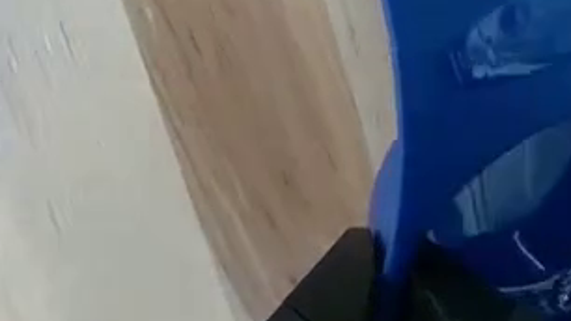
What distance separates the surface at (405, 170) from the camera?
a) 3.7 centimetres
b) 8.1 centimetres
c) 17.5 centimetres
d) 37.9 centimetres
b)
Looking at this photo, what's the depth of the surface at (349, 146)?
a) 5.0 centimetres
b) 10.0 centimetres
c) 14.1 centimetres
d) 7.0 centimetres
c)
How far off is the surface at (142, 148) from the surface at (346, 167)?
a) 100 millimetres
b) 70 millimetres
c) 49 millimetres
c)
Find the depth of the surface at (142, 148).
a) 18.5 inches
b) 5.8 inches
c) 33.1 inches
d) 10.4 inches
b)
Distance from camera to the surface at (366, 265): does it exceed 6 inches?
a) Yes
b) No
b)
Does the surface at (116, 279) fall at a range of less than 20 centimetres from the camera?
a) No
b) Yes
b)
